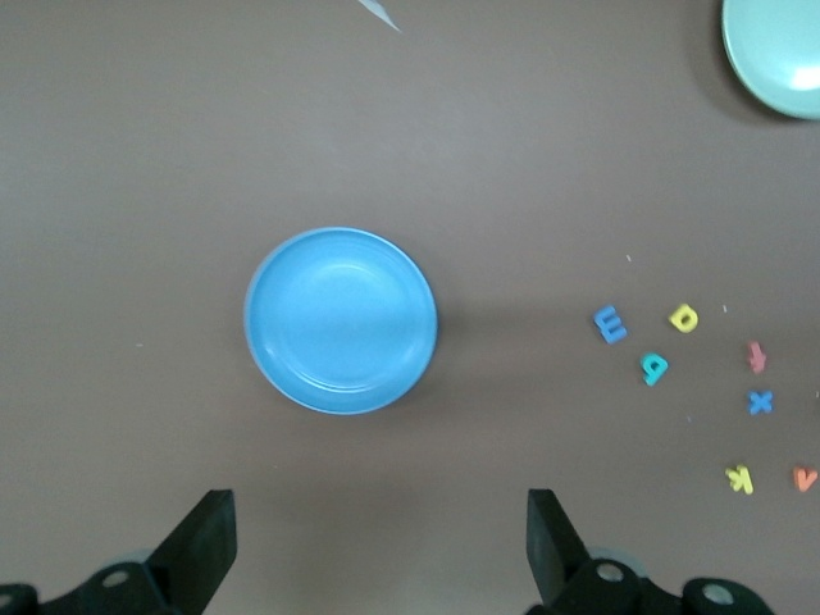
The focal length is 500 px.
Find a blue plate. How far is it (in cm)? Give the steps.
Location: (341, 322)
Edge pixels: (272, 252), (409, 389)
Apparent span = √((409 − 272)² + (389 − 252)²) = 194 px
True span ≈ 20.1 cm
Distance from the camera = focal length × true span ÷ apparent span = 500 × 20.1 ÷ 194 = 51.8 cm
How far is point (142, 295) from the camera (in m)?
0.538
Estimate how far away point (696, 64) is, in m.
0.489
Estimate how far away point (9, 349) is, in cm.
55.1
